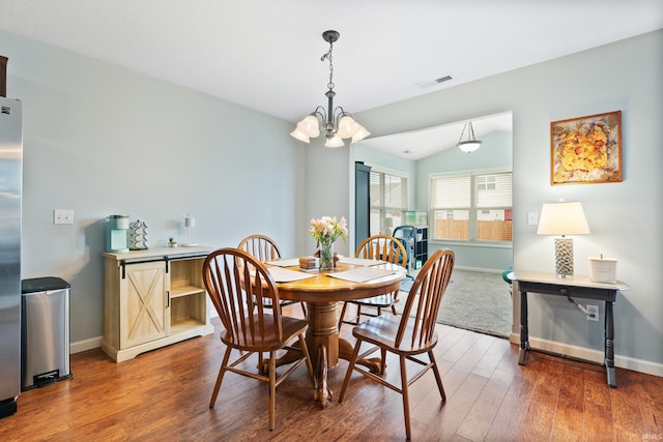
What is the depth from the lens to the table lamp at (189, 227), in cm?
328.5
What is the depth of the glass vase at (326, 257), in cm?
226.4
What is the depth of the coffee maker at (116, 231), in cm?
268.8
